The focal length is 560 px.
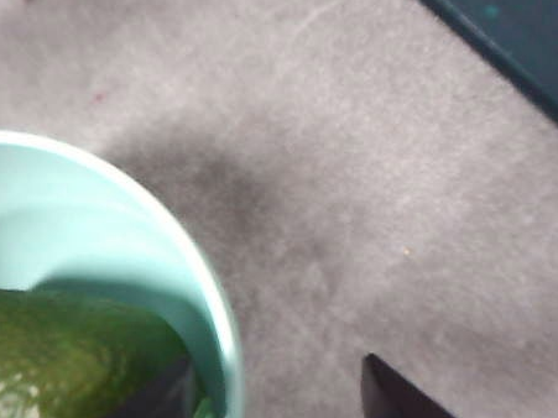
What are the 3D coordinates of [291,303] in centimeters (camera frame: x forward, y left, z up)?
(16.8, -0.4, -2.9)

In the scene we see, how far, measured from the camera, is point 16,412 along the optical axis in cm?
12.2

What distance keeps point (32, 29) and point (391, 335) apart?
0.153m

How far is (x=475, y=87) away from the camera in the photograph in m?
0.165

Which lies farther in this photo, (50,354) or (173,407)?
(50,354)

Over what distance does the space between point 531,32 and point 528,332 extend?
0.084 meters

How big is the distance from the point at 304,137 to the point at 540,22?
72 mm

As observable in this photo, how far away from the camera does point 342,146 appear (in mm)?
170

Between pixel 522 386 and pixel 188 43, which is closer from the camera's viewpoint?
pixel 522 386

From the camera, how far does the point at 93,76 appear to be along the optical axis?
0.606ft

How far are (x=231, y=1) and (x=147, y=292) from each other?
0.095m

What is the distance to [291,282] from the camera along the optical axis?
0.168 metres

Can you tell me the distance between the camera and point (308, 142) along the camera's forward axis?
0.563 ft

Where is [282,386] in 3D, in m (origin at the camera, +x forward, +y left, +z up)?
(0.166, -0.001, -0.054)

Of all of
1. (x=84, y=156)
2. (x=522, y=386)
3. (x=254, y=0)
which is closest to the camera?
(x=84, y=156)

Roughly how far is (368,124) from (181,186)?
6.1 cm

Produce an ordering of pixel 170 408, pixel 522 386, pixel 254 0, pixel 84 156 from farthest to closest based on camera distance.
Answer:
pixel 254 0
pixel 522 386
pixel 84 156
pixel 170 408

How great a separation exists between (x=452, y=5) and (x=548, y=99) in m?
0.038

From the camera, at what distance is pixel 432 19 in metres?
0.169

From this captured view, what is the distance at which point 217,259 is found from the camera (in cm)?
17.3

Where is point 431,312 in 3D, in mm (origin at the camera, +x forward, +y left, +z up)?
(161, -44, -30)

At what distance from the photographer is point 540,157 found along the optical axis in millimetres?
161

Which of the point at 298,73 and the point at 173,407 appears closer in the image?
the point at 173,407
